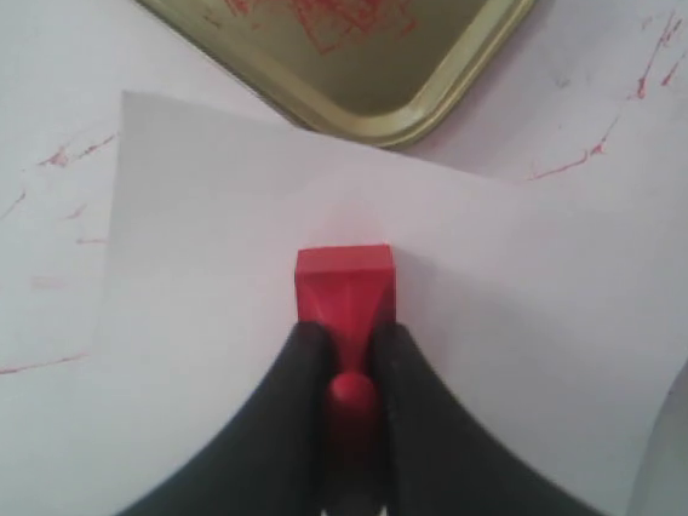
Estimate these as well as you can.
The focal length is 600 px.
Operator: Does the camera see the white paper seen at 236,246 at a greater distance than the red stamp seen at 344,285? True or false?
Robot: true
Operator: depth from camera for the gold tin seen at 356,40
Robot: Maybe 0.166 metres.
Operator: How far away from the viewer does the point at 166,45 sit?
Robot: 0.169 metres, roughly.
Operator: Estimate the camera's range to the point at 113,122.
Robot: Roughly 0.174 metres from the viewpoint.
Operator: What's the depth of the point at 624,148 in this frame?
Robot: That's 0.168 metres.
Operator: What is the distance between the camera and the point at 519,514?
Robot: Its depth is about 0.064 metres.
Operator: Measure how far the gold tin seen at 356,40 and the point at 178,165 are from each other.
Robot: Straight line: 0.062 metres.
